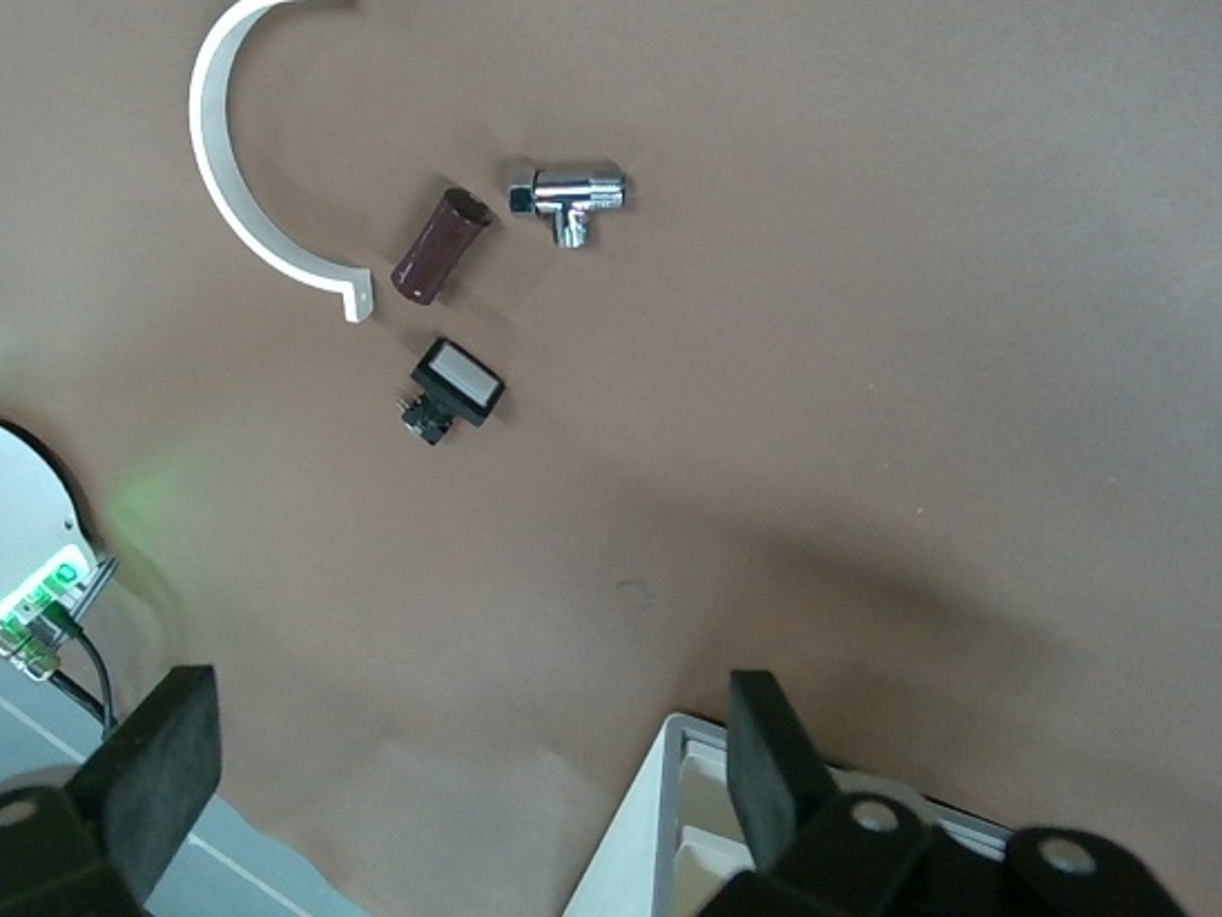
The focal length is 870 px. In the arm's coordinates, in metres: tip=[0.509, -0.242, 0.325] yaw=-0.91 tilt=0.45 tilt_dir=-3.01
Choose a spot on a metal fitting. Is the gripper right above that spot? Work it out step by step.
Metal fitting: pixel (560, 197)
Spot straight below the gripper: (655, 227)
Gap right in the image ~ -0.046 m
Gap up in the image ~ 0.018 m
Image right, in the arm's axes = (cos(yaw), sin(yaw)) = (cos(-0.91), sin(-0.91)) = (0.614, -0.790)
Image up, in the arm's axes = (-sin(yaw), cos(yaw)) = (0.790, 0.614)
Move = gap right * image right + gap up * image up = -0.046 * (0.614, -0.790) + 0.018 * (0.790, 0.614) = (-0.014, 0.047) m
New position = tip + move = (0.509, -0.242) + (-0.014, 0.047) = (0.495, -0.195) m
Length of the move = sqrt((-0.014)**2 + 0.047**2) = 0.049 m
Lined up (within 0.02 m)? 0.049 >= 0.02, so no
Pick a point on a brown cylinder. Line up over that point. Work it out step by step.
Brown cylinder: pixel (458, 219)
Spot straight below the gripper: (655, 227)
Gap right in the image ~ -0.100 m
Gap up in the image ~ 0.005 m
Image right, in the arm's axes = (cos(yaw), sin(yaw)) = (cos(-0.91), sin(-0.91)) = (0.614, -0.790)
Image up, in the arm's axes = (-sin(yaw), cos(yaw)) = (0.790, 0.614)
Move = gap right * image right + gap up * image up = -0.100 * (0.614, -0.790) + 0.005 * (0.790, 0.614) = (-0.057, 0.082) m
New position = tip + move = (0.509, -0.242) + (-0.057, 0.082) = (0.452, -0.160) m
Length of the move = sqrt((-0.057)**2 + 0.082**2) = 0.100 m
Lined up before moving (within 0.02 m)? 0.100 >= 0.02, so no
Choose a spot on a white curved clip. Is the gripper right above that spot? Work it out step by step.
White curved clip: pixel (224, 181)
Spot straight below the gripper: (655, 227)
Gap right in the image ~ -0.239 m
Gap up in the image ~ 0.019 m
Image right, in the arm's axes = (cos(yaw), sin(yaw)) = (cos(-0.91), sin(-0.91)) = (0.614, -0.790)
Image up, in the arm's axes = (-sin(yaw), cos(yaw)) = (0.790, 0.614)
Move = gap right * image right + gap up * image up = -0.239 * (0.614, -0.790) + 0.019 * (0.790, 0.614) = (-0.132, 0.200) m
New position = tip + move = (0.509, -0.242) + (-0.132, 0.200) = (0.377, -0.042) m
Length of the move = sqrt((-0.132)**2 + 0.200**2) = 0.240 m
Lined up (within 0.02 m)? 0.240 >= 0.02, so no
